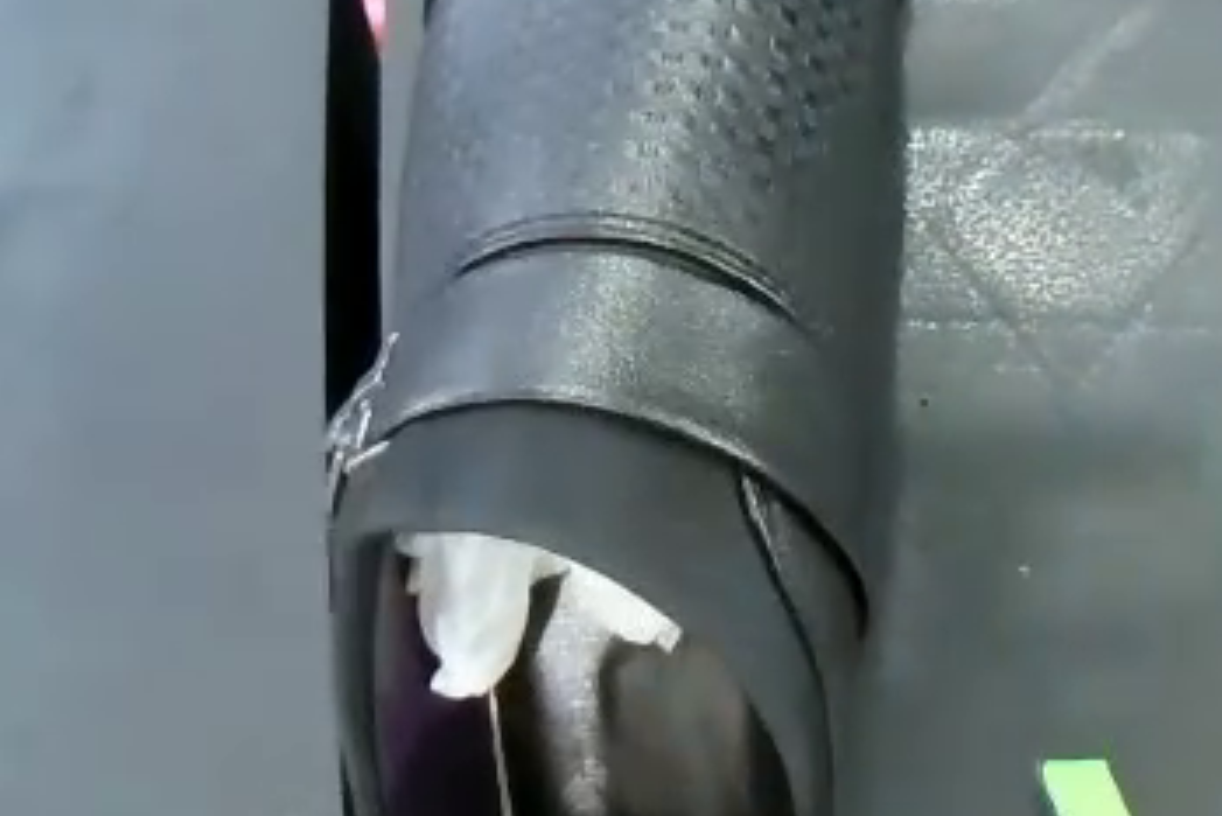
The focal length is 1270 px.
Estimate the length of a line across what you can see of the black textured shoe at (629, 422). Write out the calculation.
Actual size ≈ 7.2 cm
Opposite edges: (353, 403), (884, 441)
Apparent size = sqrt((884 - 353)^2 + (441 - 403)^2) = 532 px
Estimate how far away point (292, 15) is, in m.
0.243
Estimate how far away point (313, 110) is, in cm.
24.4
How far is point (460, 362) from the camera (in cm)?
15.0
